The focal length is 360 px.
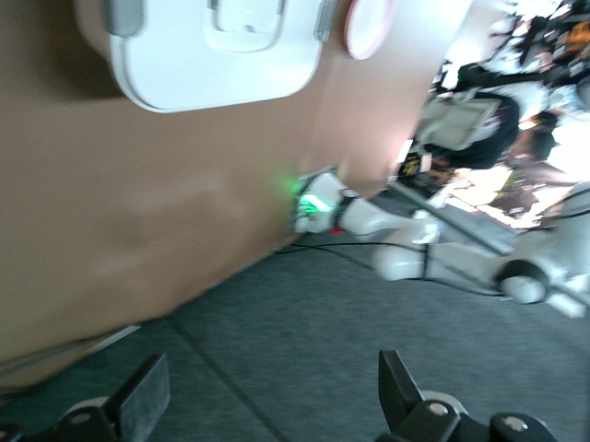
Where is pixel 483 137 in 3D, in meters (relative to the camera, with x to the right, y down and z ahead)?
(1.154, -0.543, 2.206)

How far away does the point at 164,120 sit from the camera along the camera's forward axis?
1.995 ft

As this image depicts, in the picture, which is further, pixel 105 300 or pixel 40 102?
pixel 105 300

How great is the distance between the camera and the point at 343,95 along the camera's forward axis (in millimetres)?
987

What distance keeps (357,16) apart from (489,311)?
0.951m

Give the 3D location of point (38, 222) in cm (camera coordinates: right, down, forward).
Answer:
(-39.4, -0.4, 53.8)

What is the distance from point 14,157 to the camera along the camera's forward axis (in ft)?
1.529

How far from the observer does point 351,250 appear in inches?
46.71

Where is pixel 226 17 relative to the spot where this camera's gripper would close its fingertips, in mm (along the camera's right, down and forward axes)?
(-74, -307, 254)

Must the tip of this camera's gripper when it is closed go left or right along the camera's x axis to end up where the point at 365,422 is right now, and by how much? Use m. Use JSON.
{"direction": "right", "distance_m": 0.161}

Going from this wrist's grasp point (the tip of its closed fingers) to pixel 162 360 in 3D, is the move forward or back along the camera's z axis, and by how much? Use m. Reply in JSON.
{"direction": "back", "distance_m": 0.019}

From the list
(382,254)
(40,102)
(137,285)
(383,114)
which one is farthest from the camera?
(383,114)

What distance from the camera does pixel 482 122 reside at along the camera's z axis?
214.2 centimetres

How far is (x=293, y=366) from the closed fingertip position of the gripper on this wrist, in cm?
74.4

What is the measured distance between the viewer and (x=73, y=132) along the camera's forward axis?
0.506 meters

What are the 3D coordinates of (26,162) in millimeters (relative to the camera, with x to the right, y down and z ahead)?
(-370, -85, 482)

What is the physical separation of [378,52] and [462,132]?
4.813 feet

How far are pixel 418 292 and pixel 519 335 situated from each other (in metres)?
0.326

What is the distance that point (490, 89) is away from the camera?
223.1 centimetres

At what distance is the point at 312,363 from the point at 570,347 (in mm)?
838

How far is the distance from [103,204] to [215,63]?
1.069 ft

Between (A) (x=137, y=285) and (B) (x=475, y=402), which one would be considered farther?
(B) (x=475, y=402)

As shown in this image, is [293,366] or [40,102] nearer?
[40,102]

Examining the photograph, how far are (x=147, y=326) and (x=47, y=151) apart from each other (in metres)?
0.506

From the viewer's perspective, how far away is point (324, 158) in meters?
1.111

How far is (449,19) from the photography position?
1.236 metres

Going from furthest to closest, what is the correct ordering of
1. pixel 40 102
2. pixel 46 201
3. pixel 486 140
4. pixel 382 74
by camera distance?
pixel 486 140 > pixel 382 74 > pixel 46 201 > pixel 40 102
